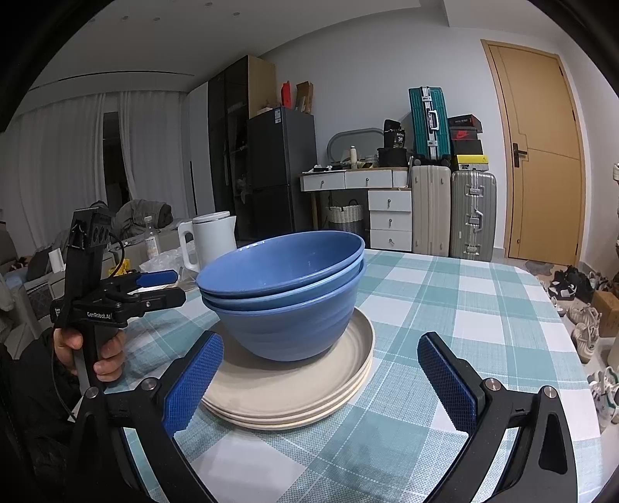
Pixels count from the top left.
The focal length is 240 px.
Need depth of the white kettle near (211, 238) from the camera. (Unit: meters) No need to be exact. The camera is 0.74 m from the white kettle near (211, 238).
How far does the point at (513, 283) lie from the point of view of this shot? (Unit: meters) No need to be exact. Roughly 0.40 m from the viewpoint.
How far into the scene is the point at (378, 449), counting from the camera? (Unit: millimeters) Depth: 153 mm.
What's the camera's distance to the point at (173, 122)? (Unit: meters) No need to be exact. It's roughly 2.78 m from the lens.
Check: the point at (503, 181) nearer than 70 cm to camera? nope
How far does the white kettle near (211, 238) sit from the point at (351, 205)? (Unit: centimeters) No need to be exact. I get 182 cm.
